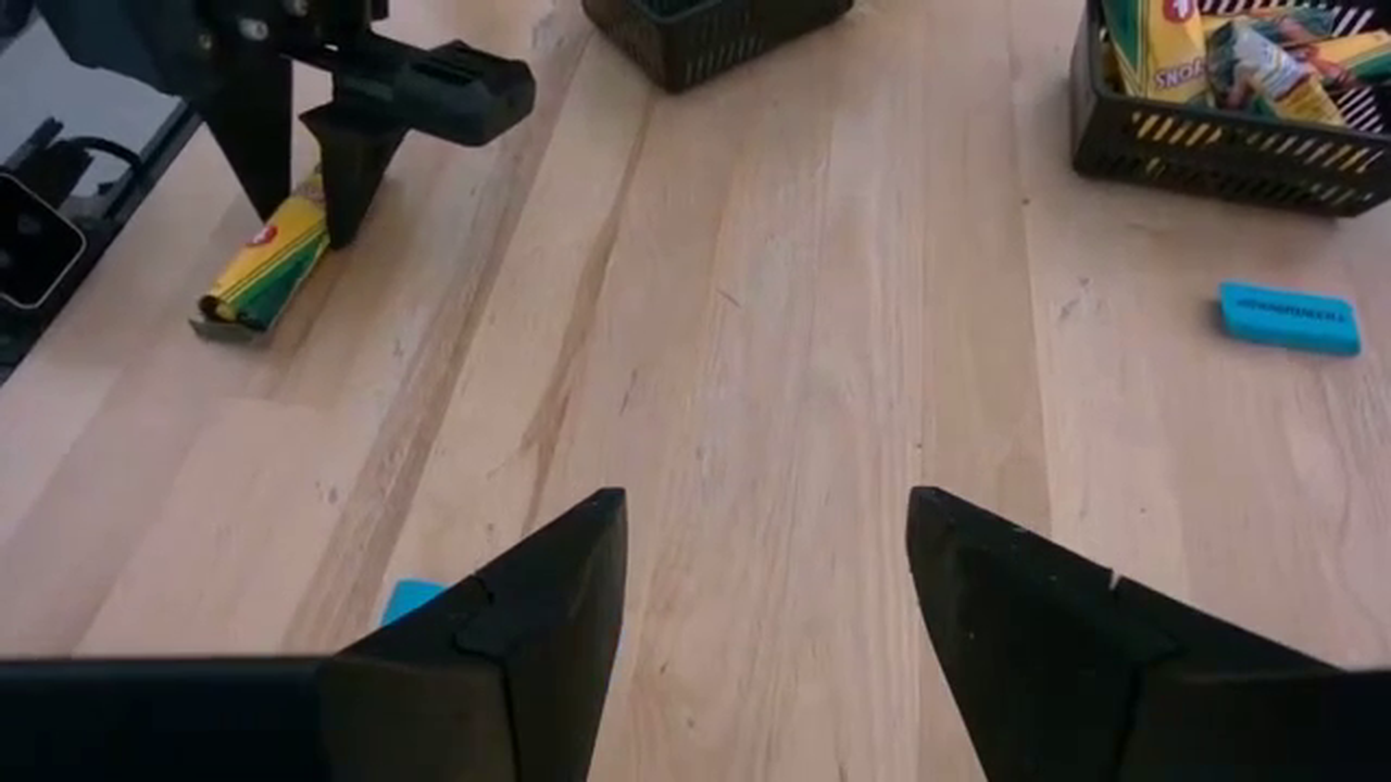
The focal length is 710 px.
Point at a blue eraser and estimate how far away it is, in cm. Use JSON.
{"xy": [1272, 316], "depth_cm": 29.1}
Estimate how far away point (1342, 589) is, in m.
0.245
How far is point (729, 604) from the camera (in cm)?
24.3
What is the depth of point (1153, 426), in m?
0.277
